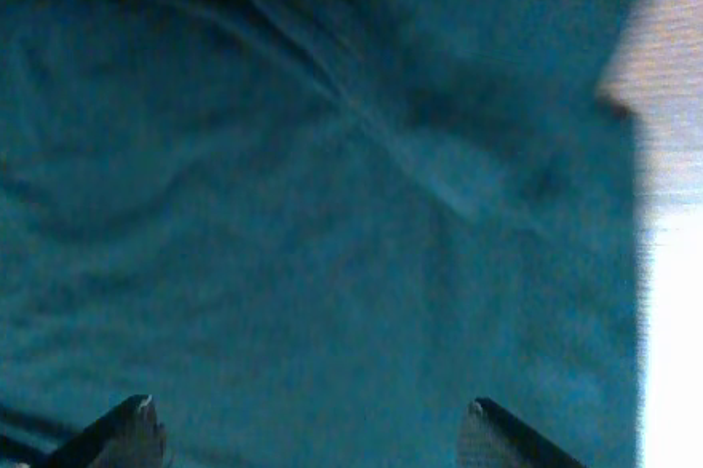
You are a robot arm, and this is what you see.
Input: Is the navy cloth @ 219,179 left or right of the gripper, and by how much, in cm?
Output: Left 3.6 cm
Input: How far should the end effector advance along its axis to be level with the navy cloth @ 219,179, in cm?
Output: 12.6 cm
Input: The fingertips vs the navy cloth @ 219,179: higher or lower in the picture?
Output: Lower
